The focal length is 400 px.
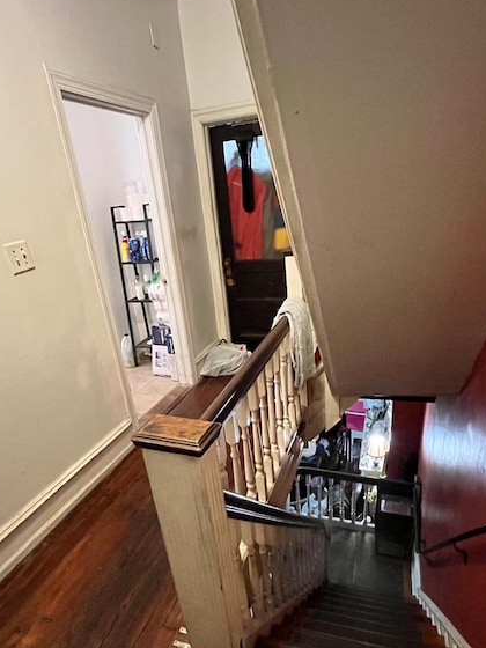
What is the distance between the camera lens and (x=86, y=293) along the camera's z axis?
7.23ft

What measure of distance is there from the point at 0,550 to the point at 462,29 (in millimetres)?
2168

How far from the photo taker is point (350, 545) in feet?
12.0

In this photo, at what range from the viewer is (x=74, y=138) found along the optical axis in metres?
3.76

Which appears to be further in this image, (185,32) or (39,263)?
(185,32)

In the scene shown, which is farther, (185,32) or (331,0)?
(185,32)

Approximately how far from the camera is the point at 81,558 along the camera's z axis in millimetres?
1692

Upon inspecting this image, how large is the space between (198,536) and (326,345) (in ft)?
2.68

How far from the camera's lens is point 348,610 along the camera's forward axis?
2.07 metres

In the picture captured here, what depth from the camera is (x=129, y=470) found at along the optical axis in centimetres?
228

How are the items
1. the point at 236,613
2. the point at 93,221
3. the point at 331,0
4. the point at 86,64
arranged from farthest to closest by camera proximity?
1. the point at 93,221
2. the point at 86,64
3. the point at 236,613
4. the point at 331,0

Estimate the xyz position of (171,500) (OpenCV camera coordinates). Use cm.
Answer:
(-18, 47, 99)

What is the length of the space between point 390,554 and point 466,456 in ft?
7.85

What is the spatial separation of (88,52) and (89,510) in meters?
2.39

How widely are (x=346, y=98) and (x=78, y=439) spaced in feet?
6.51

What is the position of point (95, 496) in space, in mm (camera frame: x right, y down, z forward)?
(-801, 955, 2083)

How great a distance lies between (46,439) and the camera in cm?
190

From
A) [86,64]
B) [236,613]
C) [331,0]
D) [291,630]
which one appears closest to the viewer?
[331,0]

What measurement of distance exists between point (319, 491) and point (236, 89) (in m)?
3.69

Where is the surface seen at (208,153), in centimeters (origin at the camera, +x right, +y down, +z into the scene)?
(-27, -134, 353)

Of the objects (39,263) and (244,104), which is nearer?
(39,263)

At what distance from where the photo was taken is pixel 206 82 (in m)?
3.38

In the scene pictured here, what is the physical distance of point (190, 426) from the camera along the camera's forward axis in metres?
0.98
